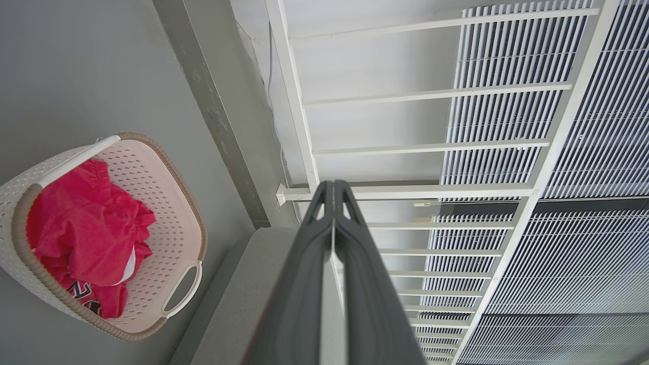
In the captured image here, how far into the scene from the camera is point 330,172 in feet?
3.76

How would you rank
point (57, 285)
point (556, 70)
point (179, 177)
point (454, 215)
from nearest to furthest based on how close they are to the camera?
1. point (57, 285)
2. point (179, 177)
3. point (556, 70)
4. point (454, 215)

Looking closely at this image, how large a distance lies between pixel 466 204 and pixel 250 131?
0.90 metres

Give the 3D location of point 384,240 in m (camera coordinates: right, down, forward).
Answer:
(0.304, 0.330, 1.239)

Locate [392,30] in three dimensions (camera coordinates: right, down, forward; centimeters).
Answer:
(17.9, -37.5, 63.2)

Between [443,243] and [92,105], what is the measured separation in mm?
1282

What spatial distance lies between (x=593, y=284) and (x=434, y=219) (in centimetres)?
96.5

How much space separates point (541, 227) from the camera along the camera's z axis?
1040 mm

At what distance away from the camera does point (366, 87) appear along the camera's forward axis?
968 millimetres

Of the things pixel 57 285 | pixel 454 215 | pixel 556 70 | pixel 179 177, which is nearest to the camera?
pixel 57 285

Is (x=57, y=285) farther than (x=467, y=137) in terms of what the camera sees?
No

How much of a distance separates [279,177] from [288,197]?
0.10 metres

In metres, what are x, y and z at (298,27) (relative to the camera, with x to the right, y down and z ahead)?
(-0.085, -0.513, 0.853)

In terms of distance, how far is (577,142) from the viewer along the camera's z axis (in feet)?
2.81

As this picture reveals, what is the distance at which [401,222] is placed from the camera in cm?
109.3

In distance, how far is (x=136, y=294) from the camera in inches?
16.65

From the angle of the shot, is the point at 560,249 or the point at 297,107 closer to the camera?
the point at 297,107

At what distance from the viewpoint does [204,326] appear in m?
0.54

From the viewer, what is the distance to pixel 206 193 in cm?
70.5

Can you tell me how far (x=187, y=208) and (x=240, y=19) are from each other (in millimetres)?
674

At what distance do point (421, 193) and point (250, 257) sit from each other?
65.2 centimetres

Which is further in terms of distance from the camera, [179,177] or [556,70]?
[556,70]

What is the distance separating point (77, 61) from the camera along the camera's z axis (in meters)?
0.40
